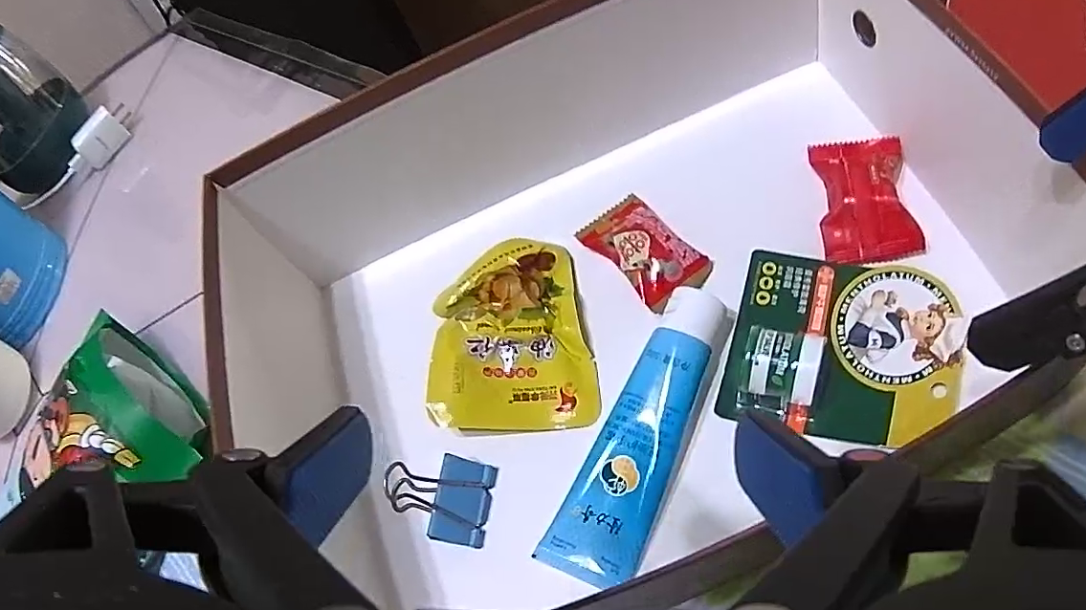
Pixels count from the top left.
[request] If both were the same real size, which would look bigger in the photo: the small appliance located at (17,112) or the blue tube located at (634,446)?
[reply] the blue tube
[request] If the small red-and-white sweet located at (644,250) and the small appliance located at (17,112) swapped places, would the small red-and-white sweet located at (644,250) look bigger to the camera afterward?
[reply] no
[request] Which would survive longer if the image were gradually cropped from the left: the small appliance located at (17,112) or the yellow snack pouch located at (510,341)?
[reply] the yellow snack pouch
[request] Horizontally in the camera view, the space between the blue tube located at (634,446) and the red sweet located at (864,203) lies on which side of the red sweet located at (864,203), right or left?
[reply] left
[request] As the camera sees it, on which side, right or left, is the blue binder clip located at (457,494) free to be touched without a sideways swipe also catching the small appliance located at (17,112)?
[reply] right
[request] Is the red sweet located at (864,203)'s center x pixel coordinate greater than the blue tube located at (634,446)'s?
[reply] yes
